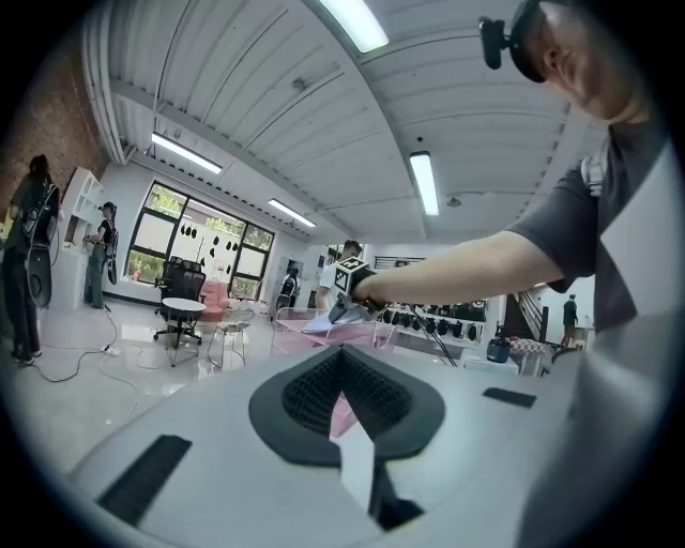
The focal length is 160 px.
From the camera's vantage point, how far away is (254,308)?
12.730 ft

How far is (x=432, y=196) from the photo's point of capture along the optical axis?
1795mm

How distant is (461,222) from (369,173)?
2.13 m

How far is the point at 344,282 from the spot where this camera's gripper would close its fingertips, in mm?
275

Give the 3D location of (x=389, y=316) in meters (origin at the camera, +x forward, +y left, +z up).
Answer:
(3.090, -0.969, -0.925)

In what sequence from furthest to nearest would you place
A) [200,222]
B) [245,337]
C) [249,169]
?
[200,222] > [245,337] > [249,169]

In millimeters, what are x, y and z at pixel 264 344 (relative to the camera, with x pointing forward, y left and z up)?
(2529, 1321, -1295)

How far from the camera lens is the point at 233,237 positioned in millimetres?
3875

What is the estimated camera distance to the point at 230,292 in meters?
3.91

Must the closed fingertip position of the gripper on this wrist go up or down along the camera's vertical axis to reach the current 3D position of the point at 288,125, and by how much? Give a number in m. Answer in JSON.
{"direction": "up", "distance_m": 1.754}

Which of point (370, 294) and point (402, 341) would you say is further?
point (402, 341)

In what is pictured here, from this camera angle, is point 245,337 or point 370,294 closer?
point 370,294

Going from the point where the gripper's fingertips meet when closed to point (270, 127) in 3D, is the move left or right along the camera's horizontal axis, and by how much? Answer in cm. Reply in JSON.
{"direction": "left", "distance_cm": 86.6}

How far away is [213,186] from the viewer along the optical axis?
9.689 ft

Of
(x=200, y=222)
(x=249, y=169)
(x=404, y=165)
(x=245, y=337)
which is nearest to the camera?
(x=404, y=165)

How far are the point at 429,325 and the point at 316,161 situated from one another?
129.51 inches

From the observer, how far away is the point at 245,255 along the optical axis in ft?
13.81

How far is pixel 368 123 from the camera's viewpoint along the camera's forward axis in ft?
4.42

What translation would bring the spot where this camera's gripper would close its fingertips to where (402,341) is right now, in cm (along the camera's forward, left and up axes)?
(305.8, -132.8, -148.9)

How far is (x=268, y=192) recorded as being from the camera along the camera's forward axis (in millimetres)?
3072

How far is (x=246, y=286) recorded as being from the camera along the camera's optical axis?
427.8 centimetres

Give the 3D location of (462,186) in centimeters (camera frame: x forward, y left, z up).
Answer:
(185.1, -176.5, 120.7)

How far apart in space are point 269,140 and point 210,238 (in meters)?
3.00

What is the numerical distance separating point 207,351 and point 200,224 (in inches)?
122.42

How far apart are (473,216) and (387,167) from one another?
1940 millimetres

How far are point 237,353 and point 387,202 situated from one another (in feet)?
11.44
